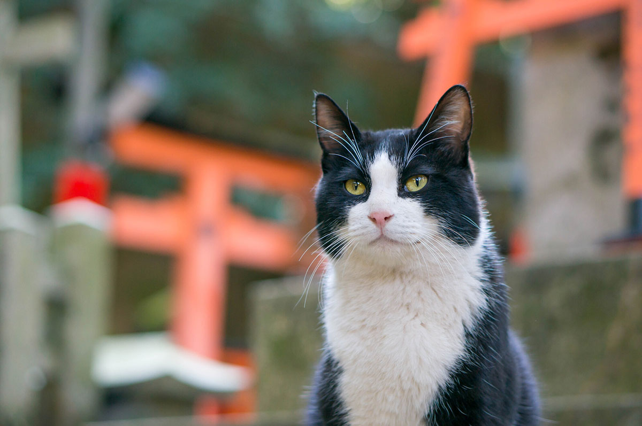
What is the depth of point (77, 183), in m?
3.568
